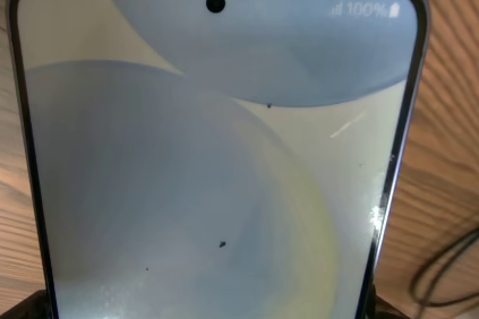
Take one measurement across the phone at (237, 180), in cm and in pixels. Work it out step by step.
Physical size ≈ 7.6 cm
Opposite edges: (31, 180), (394, 180)
Size in the image = 394 − 31 = 363 px
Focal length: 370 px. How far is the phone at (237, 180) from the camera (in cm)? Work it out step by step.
Depth = focal length × physical size ÷ size in the image = 370 × 7.6 ÷ 363 = 7.7 cm
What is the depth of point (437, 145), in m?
0.194
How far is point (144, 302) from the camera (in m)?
0.088
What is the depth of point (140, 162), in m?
0.076
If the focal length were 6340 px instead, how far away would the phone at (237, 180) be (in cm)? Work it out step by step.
Depth = focal length × physical size ÷ size in the image = 6340 × 7.6 ÷ 363 = 132.7 cm
